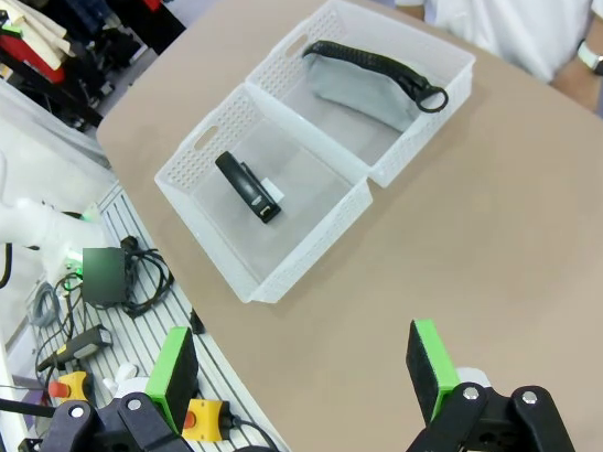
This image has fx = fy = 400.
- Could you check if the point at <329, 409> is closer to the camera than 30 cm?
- No
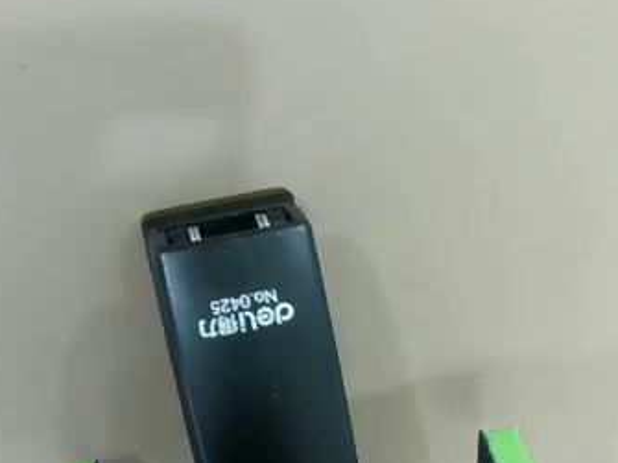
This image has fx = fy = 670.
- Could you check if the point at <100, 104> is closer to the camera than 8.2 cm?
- No
